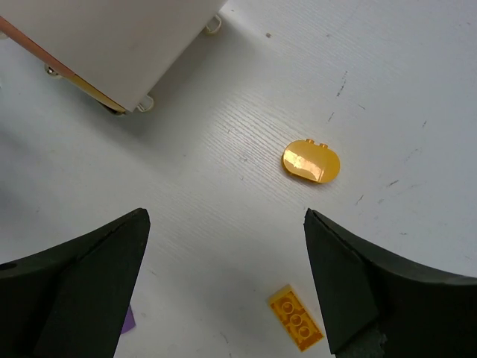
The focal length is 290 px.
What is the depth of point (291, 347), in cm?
34.2
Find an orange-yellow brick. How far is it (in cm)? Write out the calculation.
Pixel: (297, 327)
Endpoints: (278, 292), (312, 344)
Size in the image = sqrt((312 - 278)^2 + (344 - 292)^2) = 62 px
Real size ≈ 6.6 cm
Distance from the camera = focal length * real size / size in the image = 290 * 6.6 / 62 = 30.9 cm
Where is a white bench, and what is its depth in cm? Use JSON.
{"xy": [223, 149], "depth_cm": 35.7}
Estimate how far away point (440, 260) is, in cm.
33.4
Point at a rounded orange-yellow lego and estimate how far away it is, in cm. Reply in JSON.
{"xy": [311, 161], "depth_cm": 32.0}
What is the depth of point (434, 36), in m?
0.345
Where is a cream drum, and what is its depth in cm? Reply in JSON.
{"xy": [127, 45], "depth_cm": 22.7}
